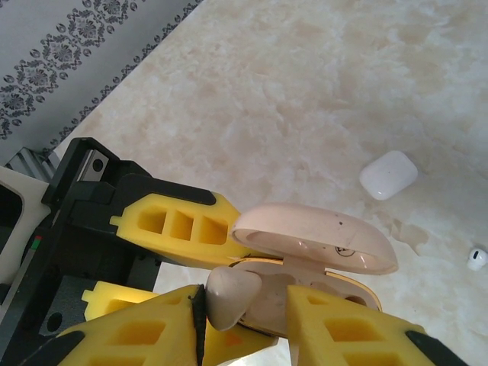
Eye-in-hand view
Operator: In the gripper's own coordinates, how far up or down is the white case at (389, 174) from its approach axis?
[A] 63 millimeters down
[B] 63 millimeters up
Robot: A
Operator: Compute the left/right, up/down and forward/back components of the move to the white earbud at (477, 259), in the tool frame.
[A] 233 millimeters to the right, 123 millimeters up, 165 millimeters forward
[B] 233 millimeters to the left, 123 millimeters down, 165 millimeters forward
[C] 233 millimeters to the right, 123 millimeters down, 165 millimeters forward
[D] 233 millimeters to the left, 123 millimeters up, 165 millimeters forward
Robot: C
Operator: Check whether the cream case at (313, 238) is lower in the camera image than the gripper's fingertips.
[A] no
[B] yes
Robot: A
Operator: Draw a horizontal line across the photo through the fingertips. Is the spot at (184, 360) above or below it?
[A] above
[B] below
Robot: B
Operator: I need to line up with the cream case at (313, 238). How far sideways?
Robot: 19 millimeters to the right
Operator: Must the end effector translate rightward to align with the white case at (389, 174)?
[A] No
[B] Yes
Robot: B
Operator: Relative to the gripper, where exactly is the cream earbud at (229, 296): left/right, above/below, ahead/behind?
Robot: 5 millimeters to the left, 6 millimeters up, 5 millimeters back
